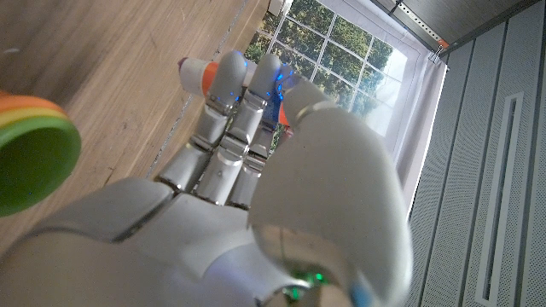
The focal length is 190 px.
Prompt: So how far is point (165, 45) from point (117, 118)? (Unit: centimetres) Roughly is fine.
Response: Around 10 cm.

Prompt: Please compute the straight-line distance between point (93, 156) and point (171, 53). (Unit: centimetres) Roughly is fine.
Response: Around 15 cm.

Prompt: Is point (117, 118) more than 40 cm from where the picture was taken? Write 1 for yes and 0 for no.
Response: 0

Prompt: What distance is point (93, 156) from the camera at? (Unit: centimetres) Roughly is fine.
Response: Around 20 cm.

Prompt: How far is point (270, 21) from me, looking through this camera? (Unit: centimetres) Roughly is fine.
Response: Around 76 cm.

Prompt: How far away does point (165, 45) sit from the point where this was shot? (Unit: centimetres) Roughly is fine.
Response: Around 23 cm.

Prompt: For this image, determine the depth of point (344, 76). (Unit: centimetres) Roughly is fine.
Response: Around 80 cm.

Prompt: camera distance: point (171, 53) less than point (414, 25)? Write 1 for yes and 0 for no.
Response: 1

